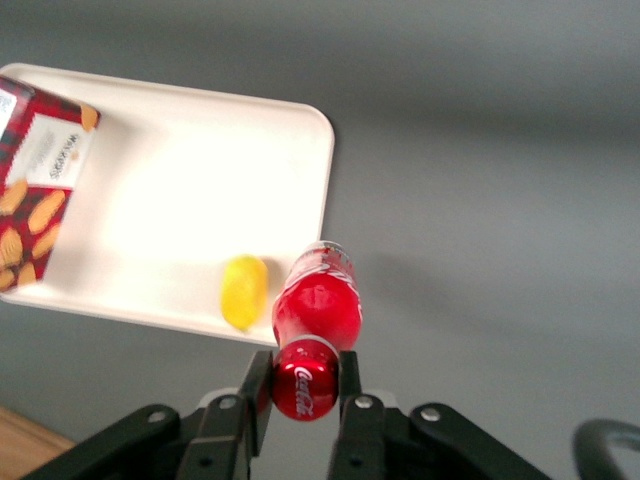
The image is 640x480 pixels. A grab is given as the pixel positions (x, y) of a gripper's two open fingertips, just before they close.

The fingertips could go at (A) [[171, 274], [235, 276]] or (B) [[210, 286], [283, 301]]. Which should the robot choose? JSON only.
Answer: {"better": "B", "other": "finger_hits_object"}

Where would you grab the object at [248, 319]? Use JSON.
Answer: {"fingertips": [[218, 285], [276, 293]]}

